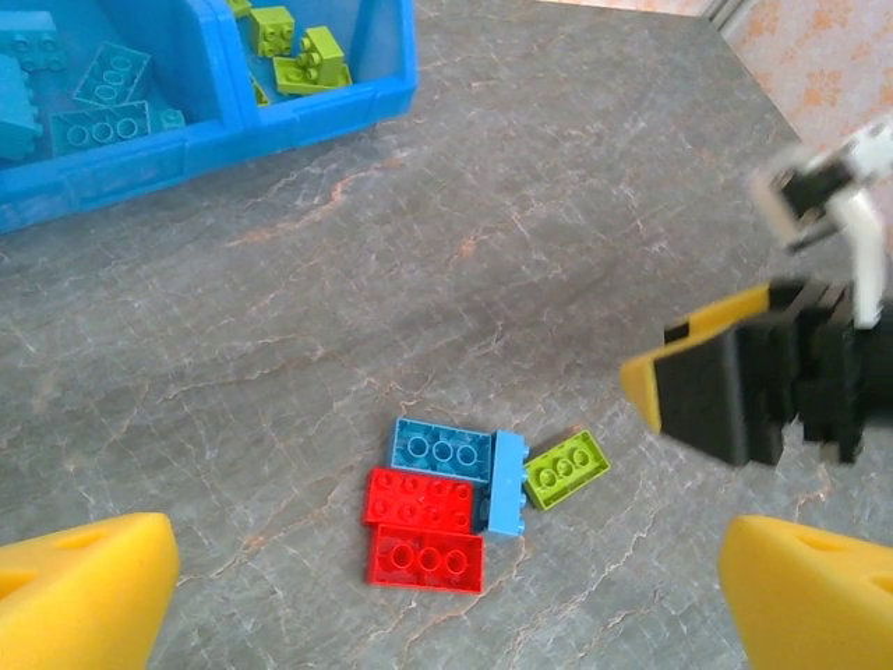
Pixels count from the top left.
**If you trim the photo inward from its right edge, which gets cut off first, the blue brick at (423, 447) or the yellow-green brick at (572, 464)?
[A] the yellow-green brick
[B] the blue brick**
A

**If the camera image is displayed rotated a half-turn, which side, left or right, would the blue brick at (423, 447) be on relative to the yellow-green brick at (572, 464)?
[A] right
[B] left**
A

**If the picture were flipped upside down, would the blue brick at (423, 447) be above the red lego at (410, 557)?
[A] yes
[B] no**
B

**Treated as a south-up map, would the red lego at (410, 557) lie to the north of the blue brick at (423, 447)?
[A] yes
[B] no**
A

